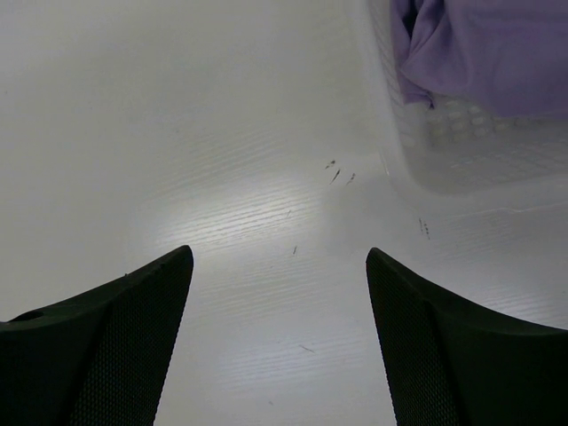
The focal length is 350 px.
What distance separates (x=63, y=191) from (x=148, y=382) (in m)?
0.35

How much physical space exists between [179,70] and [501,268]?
34.3cm

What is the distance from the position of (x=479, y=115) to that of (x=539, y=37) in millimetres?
71

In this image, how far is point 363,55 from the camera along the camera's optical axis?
20.4 centimetres

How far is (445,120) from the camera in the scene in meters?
0.28

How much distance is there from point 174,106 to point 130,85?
5.3 cm

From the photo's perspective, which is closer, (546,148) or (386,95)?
(386,95)

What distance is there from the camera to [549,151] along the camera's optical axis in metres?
0.27

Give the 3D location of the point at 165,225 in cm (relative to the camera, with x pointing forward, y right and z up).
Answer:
(35.5, -12.9, -1.6)

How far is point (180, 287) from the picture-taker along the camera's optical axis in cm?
13.5

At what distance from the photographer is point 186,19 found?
0.33 meters

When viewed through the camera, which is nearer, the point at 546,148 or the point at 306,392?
the point at 546,148

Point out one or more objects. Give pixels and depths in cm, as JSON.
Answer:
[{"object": "white perforated basket", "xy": [461, 142], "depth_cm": 28.4}, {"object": "bare table", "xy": [280, 253], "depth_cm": 33.2}]

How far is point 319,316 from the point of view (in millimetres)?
330

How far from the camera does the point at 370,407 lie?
0.33 meters

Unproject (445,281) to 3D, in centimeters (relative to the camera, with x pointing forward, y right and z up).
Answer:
(30.2, 13.4, -6.2)

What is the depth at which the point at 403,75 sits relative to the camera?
0.24 meters

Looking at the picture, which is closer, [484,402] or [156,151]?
[484,402]
